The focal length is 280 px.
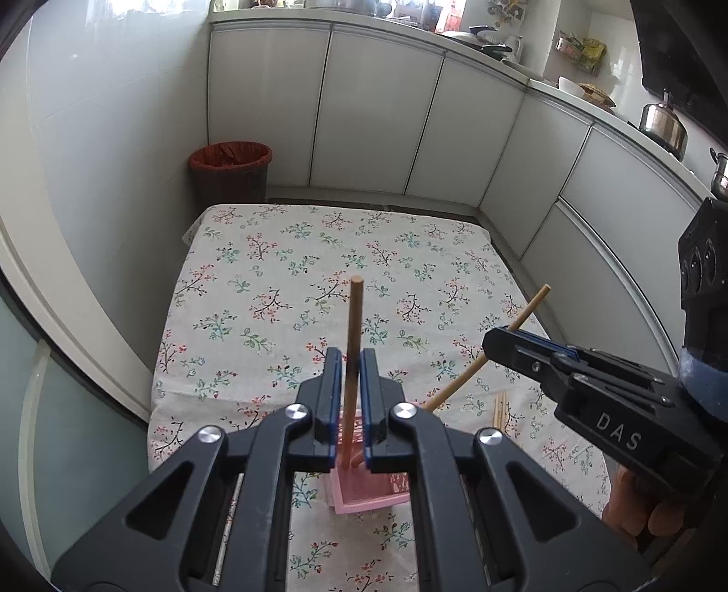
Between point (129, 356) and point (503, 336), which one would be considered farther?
point (129, 356)

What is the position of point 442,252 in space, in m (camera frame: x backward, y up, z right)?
(-0.500, 0.063, 0.170)

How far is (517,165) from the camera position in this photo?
0.924 metres

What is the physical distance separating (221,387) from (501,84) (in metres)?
1.253

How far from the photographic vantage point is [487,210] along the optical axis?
1158mm

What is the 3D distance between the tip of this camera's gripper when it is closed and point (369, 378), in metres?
0.036

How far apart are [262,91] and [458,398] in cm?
98.4

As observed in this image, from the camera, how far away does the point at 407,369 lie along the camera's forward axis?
1.079ft

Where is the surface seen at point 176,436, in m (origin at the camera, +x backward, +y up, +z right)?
(-0.218, -0.156, -0.182)

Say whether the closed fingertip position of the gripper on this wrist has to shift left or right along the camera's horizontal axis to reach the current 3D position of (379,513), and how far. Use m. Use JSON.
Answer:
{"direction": "right", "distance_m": 0.028}

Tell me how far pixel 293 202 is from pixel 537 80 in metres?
1.194

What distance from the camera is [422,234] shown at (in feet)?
1.725

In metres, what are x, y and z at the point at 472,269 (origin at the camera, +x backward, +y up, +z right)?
(-0.485, 0.032, 0.223)

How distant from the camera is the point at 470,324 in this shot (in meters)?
0.397

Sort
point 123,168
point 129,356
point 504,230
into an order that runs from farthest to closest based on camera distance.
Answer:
point 504,230 > point 123,168 > point 129,356

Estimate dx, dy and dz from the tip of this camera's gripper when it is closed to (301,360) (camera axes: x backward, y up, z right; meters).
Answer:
(-0.183, -0.051, -0.058)

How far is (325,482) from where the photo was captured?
0.225 m

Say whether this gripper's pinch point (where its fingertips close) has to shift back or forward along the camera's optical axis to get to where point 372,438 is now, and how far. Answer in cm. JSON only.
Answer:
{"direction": "back", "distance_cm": 6.1}

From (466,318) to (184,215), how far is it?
0.792 m

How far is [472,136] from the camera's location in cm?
93.9

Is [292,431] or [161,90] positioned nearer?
[292,431]

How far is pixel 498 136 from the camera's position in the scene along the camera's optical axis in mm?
940

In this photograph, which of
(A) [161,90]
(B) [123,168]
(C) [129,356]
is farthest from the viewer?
(A) [161,90]

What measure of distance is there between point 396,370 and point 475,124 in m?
1.036

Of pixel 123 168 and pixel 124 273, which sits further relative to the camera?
pixel 124 273

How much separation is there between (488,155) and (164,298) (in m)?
1.288

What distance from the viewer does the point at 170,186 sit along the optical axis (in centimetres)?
59.2
